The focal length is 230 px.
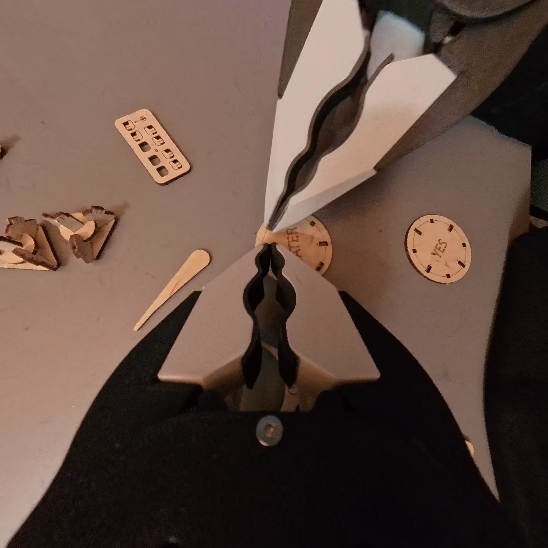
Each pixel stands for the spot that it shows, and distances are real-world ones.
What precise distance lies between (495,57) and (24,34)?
27.2cm

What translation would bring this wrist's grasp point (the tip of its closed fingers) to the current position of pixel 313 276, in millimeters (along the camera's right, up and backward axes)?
(19, -15, 44)

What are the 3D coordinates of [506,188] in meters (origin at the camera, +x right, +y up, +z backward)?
(0.197, 0.073, -0.194)

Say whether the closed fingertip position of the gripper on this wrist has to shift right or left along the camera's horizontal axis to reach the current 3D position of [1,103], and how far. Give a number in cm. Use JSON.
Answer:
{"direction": "left", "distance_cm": 17.1}

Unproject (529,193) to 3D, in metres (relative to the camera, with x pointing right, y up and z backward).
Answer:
(0.219, 0.069, -0.197)

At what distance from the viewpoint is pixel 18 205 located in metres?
0.135

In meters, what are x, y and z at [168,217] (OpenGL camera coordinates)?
(-0.068, 0.036, -0.147)

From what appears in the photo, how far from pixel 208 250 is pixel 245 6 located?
0.210m

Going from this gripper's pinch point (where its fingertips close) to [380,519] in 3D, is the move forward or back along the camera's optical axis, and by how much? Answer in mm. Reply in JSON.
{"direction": "back", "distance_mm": 114}

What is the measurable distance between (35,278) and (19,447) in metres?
0.085

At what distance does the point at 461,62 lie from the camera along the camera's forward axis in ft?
0.282

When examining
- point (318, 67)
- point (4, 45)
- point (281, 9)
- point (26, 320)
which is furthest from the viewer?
point (281, 9)

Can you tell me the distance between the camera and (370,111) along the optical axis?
10.0cm

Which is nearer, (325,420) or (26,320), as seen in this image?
(325,420)

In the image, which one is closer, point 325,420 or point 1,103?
point 325,420

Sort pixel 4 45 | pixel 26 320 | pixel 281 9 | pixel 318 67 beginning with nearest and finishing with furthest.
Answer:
pixel 318 67
pixel 26 320
pixel 4 45
pixel 281 9

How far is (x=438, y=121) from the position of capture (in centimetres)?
9.4

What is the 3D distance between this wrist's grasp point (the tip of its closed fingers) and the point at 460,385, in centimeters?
15.4

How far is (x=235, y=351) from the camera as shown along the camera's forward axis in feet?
0.235

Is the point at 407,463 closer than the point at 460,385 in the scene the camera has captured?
Yes

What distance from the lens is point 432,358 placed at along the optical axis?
0.156m

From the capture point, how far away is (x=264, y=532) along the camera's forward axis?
0.038m

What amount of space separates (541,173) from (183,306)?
1.362ft

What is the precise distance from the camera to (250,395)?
0.134m

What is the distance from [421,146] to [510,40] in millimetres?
118

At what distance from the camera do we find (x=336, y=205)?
16.8 centimetres
